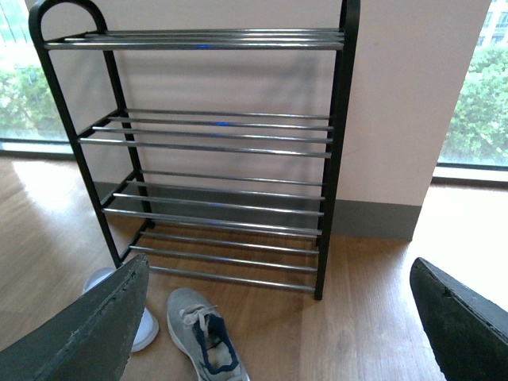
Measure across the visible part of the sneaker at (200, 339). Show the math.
True size ≈ 9.6 cm
Endpoints: (180, 349), (225, 329)
Apparent size = √((225 − 180)² + (349 − 329)²) = 49 px
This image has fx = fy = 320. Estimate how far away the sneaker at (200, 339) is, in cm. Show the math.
Distance = focal length × true size / apparent size = 320 × 9.6 / 49 = 62.7 cm
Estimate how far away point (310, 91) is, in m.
0.65
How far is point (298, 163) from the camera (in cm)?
78.7
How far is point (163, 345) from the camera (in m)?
0.65
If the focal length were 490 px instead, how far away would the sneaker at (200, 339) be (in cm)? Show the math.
Distance = focal length × true size / apparent size = 490 × 9.6 / 49 = 96.0 cm
